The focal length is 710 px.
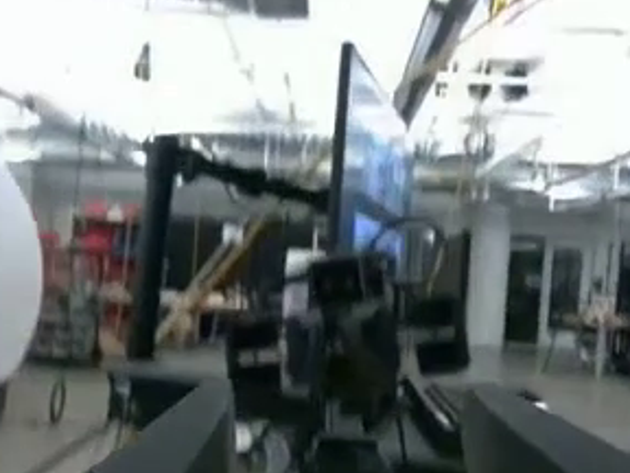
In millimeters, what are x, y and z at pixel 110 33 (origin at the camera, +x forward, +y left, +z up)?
(4668, 1342, 1314)

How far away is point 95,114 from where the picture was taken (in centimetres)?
472.6

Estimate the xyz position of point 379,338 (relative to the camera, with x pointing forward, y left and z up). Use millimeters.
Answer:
(544, -49, -79)

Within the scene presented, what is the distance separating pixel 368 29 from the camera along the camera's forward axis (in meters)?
4.84

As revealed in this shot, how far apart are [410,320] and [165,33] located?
177.74 inches

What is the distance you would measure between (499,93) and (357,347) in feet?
15.24

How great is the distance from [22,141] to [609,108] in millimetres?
3895

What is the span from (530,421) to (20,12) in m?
5.10

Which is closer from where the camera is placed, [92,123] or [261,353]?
[261,353]

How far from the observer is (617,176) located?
484.8 cm

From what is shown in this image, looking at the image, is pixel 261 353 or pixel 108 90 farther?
pixel 108 90

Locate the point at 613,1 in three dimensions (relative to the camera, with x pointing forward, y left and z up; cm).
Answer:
(440.4, -177.9, 140.0)

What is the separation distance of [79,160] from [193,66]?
3.231 ft

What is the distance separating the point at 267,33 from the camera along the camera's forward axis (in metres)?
4.80

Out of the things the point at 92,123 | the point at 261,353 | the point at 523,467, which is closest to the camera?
the point at 523,467

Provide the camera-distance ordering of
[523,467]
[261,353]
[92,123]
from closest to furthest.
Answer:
[523,467], [261,353], [92,123]

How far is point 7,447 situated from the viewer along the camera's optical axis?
3.74m

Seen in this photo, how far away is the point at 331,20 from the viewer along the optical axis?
476.5 centimetres

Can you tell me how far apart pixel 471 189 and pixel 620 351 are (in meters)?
1.47

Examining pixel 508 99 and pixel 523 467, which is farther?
pixel 508 99

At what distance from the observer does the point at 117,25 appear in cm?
466.0

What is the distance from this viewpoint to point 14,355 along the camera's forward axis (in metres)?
0.38

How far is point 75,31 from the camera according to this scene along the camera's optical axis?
182.59 inches
